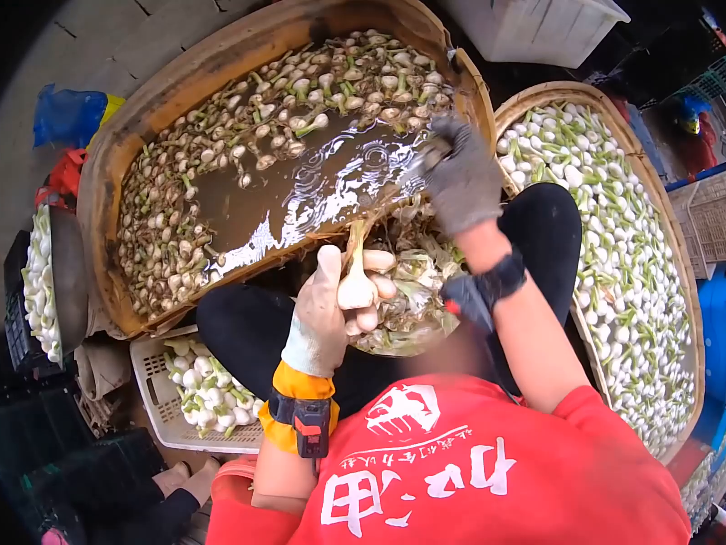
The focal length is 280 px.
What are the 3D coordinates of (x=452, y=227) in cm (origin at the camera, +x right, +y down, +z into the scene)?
(8.9, -4.6, 26.8)

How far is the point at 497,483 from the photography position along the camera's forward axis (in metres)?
0.155

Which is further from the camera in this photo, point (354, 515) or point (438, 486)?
point (438, 486)

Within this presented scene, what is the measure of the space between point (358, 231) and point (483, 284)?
5.51 inches

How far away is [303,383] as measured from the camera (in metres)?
0.269

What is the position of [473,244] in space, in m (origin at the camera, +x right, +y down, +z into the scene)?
(0.109, -0.029, 0.262)

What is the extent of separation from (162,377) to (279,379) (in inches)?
29.89

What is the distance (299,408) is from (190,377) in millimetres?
656

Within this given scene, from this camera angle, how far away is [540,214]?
0.328 m

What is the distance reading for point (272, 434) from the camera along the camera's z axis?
0.263m

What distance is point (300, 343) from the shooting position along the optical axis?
0.268 meters

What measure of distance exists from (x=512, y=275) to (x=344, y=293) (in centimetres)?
17.0

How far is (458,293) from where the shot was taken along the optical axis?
0.262 meters

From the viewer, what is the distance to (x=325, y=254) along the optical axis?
0.892 ft

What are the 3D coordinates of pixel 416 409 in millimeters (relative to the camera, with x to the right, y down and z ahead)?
(57, 147, 272)

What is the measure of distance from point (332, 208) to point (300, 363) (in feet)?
1.354

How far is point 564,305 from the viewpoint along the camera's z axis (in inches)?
13.93

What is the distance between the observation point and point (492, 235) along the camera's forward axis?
26.4 cm

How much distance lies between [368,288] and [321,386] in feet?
0.389
